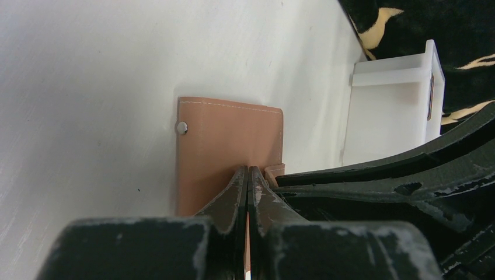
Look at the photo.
**Question:** Along the direction of approach, how far does the flat-lying tan card holder at (232, 138) lie ahead of the tips? Answer in cm. Format: JSON
**Answer:** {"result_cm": 1.2}

**Question:** Side offset from my fingertips to the flat-lying tan card holder at (232, 138)? Answer in cm. Format: JSON Count right as positive.
**Answer:** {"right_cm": -0.9}

